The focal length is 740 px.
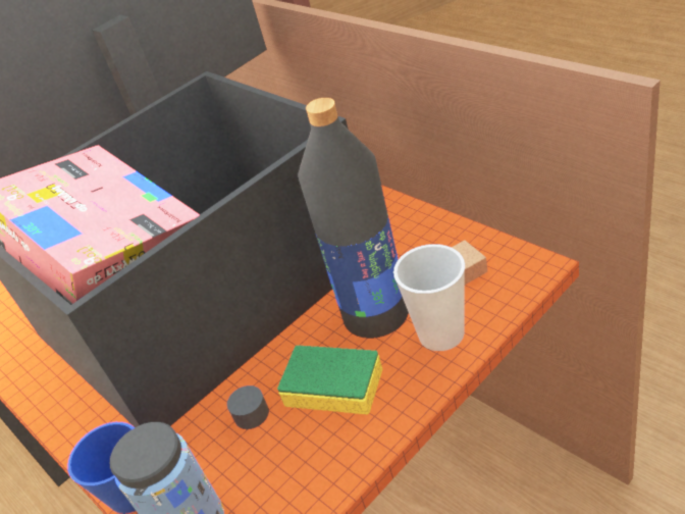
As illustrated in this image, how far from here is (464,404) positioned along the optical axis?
1731 millimetres

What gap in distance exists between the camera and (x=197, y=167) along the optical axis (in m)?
1.153

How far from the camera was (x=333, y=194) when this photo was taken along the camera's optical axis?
2.601ft

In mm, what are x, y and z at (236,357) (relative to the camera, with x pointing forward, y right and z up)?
(940, -132, -126)

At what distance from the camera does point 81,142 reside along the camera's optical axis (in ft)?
4.012

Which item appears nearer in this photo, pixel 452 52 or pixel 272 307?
pixel 272 307

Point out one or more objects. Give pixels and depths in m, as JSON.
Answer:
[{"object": "monitor", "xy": [63, 67], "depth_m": 1.162}, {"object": "box", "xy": [78, 218], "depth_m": 0.837}, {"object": "bottle", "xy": [351, 224], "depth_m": 0.820}, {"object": "cylinder", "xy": [248, 407], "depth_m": 0.862}]

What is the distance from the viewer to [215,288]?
0.874 m

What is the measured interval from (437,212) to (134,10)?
594 millimetres

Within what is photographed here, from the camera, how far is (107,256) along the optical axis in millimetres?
789

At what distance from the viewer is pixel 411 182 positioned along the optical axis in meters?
1.402

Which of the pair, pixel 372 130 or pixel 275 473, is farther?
pixel 372 130

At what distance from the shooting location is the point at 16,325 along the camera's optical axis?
111.4 cm

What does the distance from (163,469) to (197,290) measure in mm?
230

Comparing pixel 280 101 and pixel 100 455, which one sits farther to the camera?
pixel 280 101

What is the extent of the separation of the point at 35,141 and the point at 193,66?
311 mm

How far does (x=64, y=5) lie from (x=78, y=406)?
23.58 inches

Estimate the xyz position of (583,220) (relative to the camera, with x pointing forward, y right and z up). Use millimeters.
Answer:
(1138, 372, 56)
